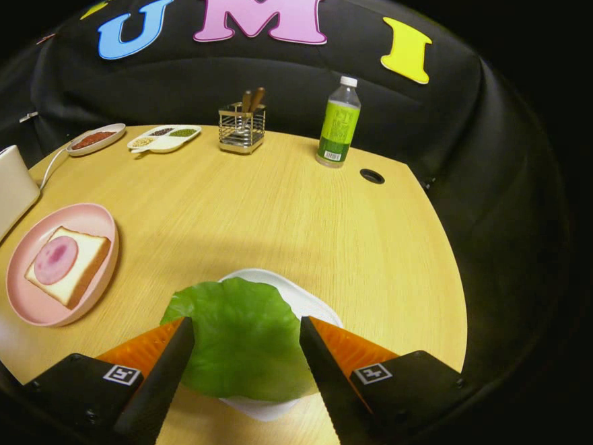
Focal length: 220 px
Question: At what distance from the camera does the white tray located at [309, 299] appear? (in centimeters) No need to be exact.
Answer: Around 21 centimeters

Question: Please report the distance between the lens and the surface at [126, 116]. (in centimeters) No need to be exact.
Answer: Around 52 centimeters

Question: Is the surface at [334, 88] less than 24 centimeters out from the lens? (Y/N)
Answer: N

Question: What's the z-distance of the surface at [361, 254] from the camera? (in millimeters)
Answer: Around 281 millimeters

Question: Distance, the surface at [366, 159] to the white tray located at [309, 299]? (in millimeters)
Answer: Around 414 millimeters

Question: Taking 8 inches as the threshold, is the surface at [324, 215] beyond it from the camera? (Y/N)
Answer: Y

